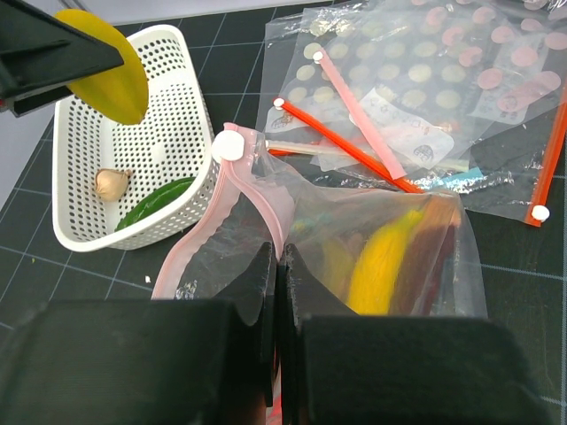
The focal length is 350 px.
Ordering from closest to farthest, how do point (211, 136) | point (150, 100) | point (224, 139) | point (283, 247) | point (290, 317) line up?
point (290, 317) → point (283, 247) → point (224, 139) → point (211, 136) → point (150, 100)

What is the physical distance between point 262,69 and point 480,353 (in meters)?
0.578

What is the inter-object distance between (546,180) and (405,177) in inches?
5.46

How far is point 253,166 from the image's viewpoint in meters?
0.169

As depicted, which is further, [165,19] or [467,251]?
[165,19]

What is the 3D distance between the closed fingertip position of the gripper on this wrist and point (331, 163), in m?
0.311

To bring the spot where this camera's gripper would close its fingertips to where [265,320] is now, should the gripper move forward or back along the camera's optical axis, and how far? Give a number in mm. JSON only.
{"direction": "back", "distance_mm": 74}

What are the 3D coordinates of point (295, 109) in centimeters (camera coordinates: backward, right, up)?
(-48.8, 1.5, 14.5)

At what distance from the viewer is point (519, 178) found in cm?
36.6

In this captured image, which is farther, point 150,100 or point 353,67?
point 150,100

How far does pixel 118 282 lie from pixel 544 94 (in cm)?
58.3

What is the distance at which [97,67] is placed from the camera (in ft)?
0.807

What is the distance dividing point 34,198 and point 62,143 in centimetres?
16.3

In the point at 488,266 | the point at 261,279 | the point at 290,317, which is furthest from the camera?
the point at 488,266

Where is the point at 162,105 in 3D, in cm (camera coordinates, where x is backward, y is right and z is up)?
(-59.1, -20.9, 18.2)

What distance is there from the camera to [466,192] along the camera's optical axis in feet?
1.239

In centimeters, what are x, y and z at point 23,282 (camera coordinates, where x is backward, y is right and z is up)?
(-54.4, -41.4, -11.1)

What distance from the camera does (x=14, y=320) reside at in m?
0.519

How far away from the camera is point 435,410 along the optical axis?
2.9 centimetres

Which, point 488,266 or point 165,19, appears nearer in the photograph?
point 488,266

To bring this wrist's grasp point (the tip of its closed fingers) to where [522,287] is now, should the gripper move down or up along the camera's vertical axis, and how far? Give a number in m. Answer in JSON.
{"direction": "down", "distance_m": 0.054}

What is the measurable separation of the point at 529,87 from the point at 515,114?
0.038 metres

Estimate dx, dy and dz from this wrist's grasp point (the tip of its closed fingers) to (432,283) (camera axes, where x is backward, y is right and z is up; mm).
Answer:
(-196, 151, -54)

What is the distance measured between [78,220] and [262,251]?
44.2cm

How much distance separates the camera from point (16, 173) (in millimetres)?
658

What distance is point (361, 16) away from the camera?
52.1cm

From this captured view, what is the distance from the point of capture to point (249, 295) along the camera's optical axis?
8.8cm
